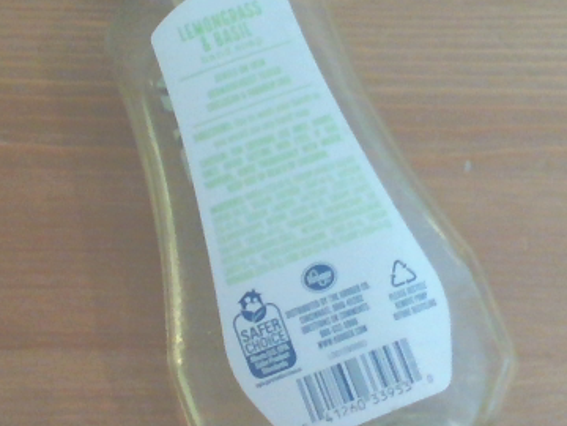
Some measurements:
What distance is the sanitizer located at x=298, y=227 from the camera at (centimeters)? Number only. 19.7
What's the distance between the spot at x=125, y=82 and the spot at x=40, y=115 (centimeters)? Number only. 3.7
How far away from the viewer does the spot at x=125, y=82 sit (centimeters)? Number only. 22.2
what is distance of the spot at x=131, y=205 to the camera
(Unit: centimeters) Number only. 24.4
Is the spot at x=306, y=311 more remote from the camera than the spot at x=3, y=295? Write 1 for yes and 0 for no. 0
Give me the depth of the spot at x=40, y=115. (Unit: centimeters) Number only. 24.7
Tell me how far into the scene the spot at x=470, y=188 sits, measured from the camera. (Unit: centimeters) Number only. 24.8
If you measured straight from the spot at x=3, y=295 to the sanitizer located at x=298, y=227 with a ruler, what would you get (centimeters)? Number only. 8.8
